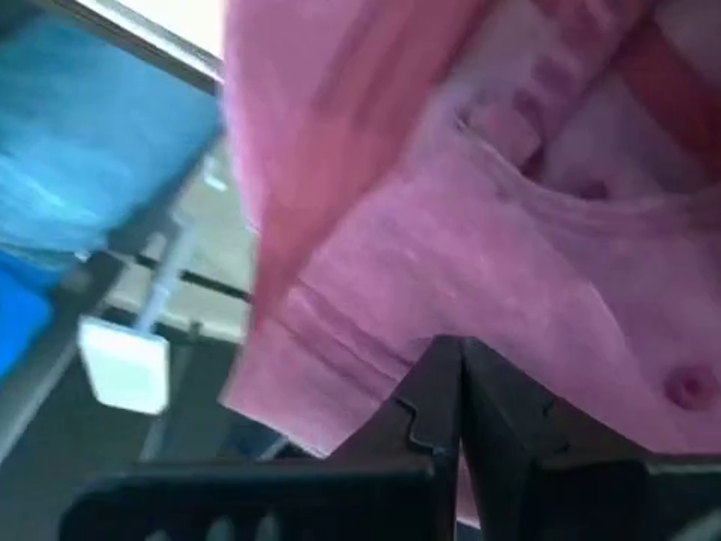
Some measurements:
Measure the surface at x=353, y=438 to the surface at x=138, y=322, straight line.
A. 0.297 m
B. 0.677 m
C. 0.448 m
Answer:
B. 0.677 m
Let me know the depth of the surface at x=138, y=322.
A. 0.675 m
B. 0.333 m
C. 1.367 m
D. 0.165 m
Answer:
A. 0.675 m
Camera distance of the surface at x=111, y=191?
A. 0.592 m
B. 0.981 m
C. 0.357 m
D. 1.626 m
Answer:
A. 0.592 m
What's the camera depth reading for the surface at x=71, y=229?
A. 1.011 m
B. 0.376 m
C. 0.229 m
D. 0.616 m
Answer:
D. 0.616 m
The surface at x=134, y=489: less than 0.02 m from camera?
A. Yes
B. No
Answer:
B. No
Which of the surface at x=353, y=438 and the surface at x=72, y=277 is the camera farther from?
A. the surface at x=72, y=277
B. the surface at x=353, y=438
Answer:
A. the surface at x=72, y=277
